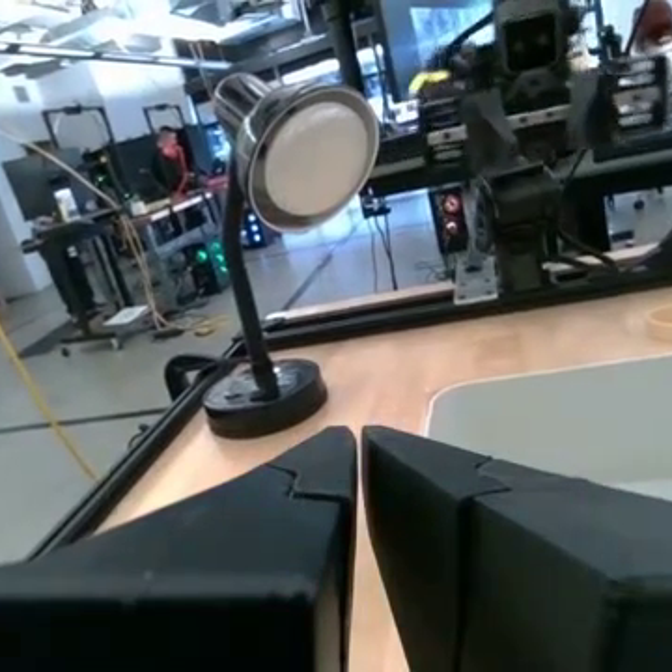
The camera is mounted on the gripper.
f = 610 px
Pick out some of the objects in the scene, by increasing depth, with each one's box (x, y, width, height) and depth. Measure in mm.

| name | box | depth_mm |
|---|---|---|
| black desk lamp | [203, 73, 176, 366] | 475 |
| black computer monitor | [2, 147, 93, 73] | 4035 |
| standing desk | [21, 211, 112, 138] | 4137 |
| standing desk | [133, 190, 89, 68] | 4207 |

